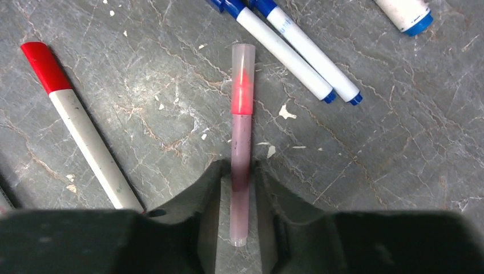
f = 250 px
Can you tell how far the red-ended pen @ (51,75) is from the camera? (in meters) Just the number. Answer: 0.139
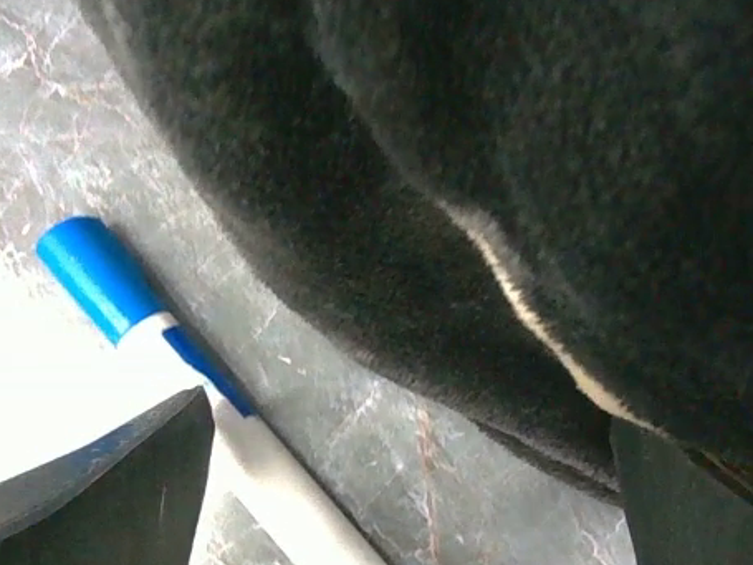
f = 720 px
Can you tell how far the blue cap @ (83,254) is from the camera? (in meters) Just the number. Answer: 0.163
